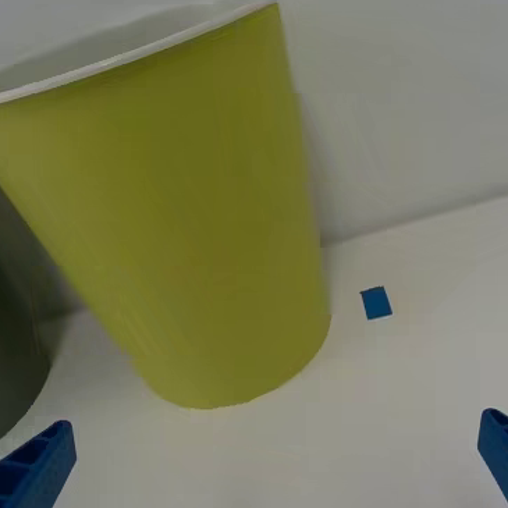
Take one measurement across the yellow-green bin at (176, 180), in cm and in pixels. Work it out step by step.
Physical span ≈ 27.9 cm
Opposite edges: (104, 32), (223, 404)
Span in pixels = √((223 − 104)² + (404 − 32)²) = 391 px
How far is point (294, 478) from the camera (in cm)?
30.9
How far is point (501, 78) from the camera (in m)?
0.44
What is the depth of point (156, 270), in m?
0.30
